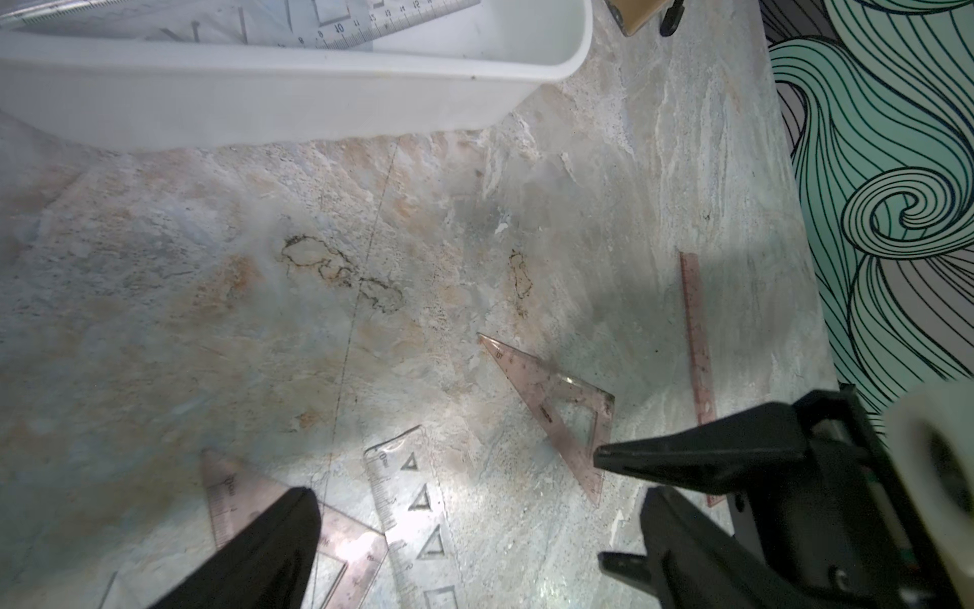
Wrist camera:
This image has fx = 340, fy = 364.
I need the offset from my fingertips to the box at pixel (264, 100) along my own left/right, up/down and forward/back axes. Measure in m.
Left: 0.071 m, up: 0.095 m and forward: 0.068 m.
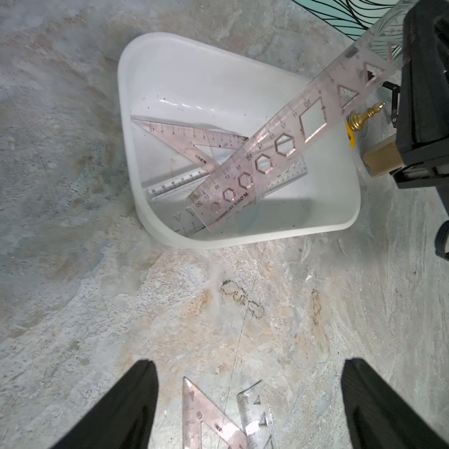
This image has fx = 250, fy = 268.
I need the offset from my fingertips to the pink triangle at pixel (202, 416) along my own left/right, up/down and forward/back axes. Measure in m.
Left: 0.041 m, down: 0.143 m and forward: 0.062 m.
